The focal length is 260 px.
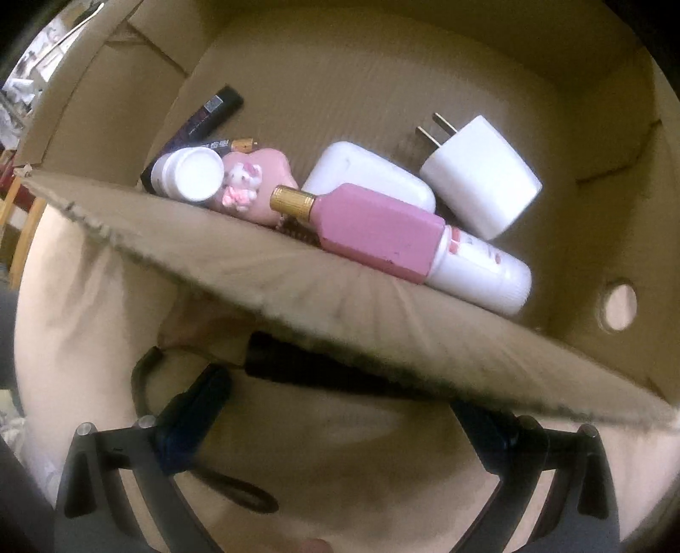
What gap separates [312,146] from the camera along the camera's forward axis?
11.5cm

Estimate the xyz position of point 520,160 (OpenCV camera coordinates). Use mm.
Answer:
(78, -54, 81)

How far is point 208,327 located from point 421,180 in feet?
0.364

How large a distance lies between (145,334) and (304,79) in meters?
0.160

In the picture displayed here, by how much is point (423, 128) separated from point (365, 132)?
2.9cm

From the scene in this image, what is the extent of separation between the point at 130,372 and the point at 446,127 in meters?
0.201

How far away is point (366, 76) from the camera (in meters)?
0.109

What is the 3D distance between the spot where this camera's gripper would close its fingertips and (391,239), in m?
0.072

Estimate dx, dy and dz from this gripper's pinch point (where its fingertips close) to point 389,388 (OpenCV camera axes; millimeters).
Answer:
(21, 5, -33)

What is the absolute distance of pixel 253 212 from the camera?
10.9 cm

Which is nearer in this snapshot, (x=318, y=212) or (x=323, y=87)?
(x=318, y=212)

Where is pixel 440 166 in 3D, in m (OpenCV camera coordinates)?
(0.040, -0.047, 0.087)

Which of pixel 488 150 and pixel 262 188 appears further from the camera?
pixel 262 188

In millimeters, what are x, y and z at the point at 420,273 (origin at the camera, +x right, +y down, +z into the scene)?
(28, -5, 84)

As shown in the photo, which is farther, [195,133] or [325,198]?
[195,133]

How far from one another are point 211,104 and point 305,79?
0.185 ft

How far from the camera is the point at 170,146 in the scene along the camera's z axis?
0.375 ft

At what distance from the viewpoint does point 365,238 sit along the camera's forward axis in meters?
0.084

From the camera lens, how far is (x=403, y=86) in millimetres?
107

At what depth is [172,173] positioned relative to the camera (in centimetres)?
9.0

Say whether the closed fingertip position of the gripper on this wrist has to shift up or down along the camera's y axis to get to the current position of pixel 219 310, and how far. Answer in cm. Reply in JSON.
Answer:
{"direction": "up", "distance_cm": 2.5}

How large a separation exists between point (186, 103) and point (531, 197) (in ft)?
0.686

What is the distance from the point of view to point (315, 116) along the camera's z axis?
0.374ft

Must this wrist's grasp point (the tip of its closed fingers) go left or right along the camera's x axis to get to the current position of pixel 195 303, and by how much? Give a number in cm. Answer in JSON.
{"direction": "left", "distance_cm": 6.3}

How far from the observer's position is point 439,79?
104mm
